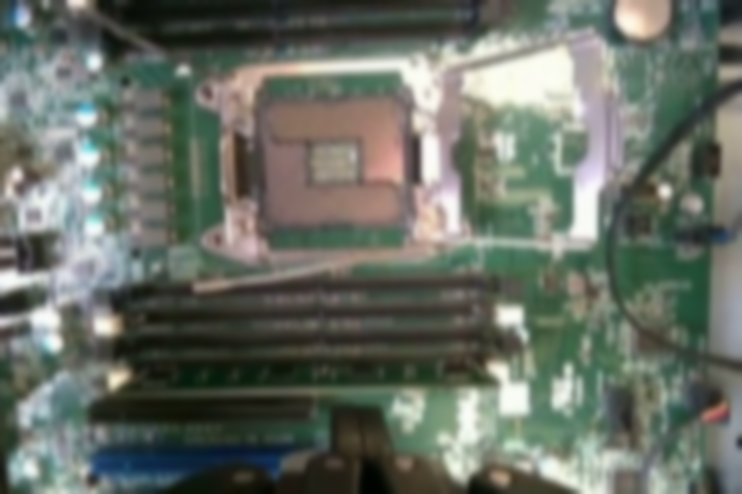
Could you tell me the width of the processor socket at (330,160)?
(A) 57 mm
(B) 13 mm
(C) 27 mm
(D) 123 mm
A
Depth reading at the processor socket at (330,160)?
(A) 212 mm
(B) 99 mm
A
